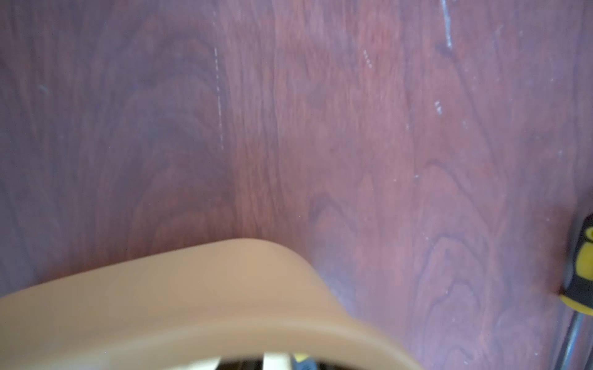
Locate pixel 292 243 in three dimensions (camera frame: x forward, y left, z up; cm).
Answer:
(10.0, 0.0, -2.4)

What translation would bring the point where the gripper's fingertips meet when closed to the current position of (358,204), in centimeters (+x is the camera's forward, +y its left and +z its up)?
(0.8, -3.3, 4.3)

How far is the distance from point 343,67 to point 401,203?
6.9cm

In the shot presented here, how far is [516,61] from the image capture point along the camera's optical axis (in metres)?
0.106

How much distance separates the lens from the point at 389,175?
0.341 ft

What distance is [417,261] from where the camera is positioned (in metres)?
0.115

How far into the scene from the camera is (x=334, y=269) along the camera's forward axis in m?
0.106

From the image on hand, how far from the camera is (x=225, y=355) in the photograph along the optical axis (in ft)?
0.214

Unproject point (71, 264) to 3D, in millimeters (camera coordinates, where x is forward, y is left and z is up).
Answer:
(85, 91, -29)

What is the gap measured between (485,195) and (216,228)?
14.5 centimetres

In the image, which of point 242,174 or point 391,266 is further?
point 391,266

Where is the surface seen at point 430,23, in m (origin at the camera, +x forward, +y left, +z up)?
(0.095, -0.064, 0.072)

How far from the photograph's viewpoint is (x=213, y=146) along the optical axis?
0.286ft

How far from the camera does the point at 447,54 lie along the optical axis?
3.90 inches

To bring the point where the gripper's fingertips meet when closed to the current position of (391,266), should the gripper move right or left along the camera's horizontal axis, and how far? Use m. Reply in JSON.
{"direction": "right", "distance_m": 0.054}

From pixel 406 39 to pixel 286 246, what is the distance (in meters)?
0.106

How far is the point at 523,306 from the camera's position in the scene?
135 mm

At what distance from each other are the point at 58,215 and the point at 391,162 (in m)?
0.145

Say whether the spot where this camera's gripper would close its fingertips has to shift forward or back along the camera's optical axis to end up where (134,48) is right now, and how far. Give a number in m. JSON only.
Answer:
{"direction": "back", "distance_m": 0.018}

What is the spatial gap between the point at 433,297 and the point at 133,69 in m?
0.181

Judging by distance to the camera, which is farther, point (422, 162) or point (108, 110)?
point (422, 162)

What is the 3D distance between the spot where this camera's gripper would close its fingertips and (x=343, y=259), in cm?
3.3

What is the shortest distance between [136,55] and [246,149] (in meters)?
0.051

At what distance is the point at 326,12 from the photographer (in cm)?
8.7
